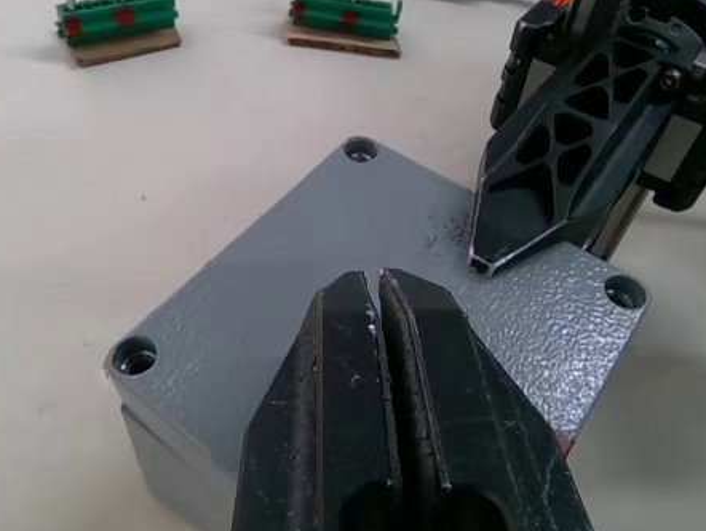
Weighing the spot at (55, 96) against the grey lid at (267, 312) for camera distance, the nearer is the grey lid at (267, 312).
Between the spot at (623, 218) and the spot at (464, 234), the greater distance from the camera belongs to the spot at (623, 218).
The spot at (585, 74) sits 151 mm from the camera.
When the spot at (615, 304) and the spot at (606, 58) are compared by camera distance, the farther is the spot at (606, 58).
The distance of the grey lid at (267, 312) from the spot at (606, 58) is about 102 mm.
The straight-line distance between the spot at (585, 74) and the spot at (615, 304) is 61 mm.
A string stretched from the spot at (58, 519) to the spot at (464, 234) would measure 106 mm.
